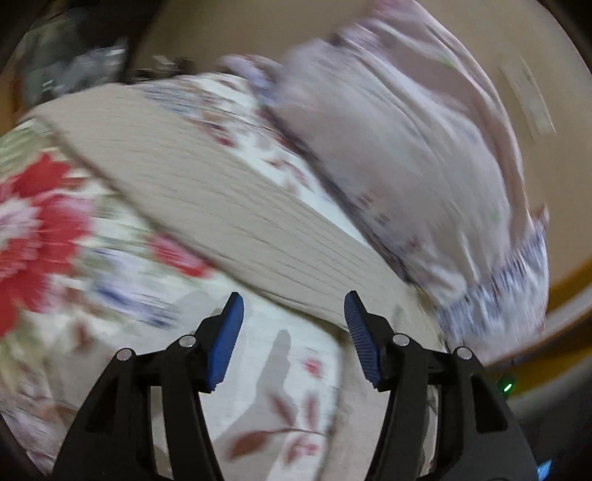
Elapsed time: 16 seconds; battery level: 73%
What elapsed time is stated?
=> 16 seconds
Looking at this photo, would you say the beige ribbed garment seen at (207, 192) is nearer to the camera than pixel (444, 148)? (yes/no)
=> yes
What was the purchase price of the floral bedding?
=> The price of the floral bedding cannot be determined from the photo.
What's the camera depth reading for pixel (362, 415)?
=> approx. 175 millimetres
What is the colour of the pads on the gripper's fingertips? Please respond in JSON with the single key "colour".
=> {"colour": "blue"}
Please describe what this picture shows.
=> The picture shows a two-fingered gripper in front of a long strip of beige fabric lying across floral bedding, with pillows behind it.
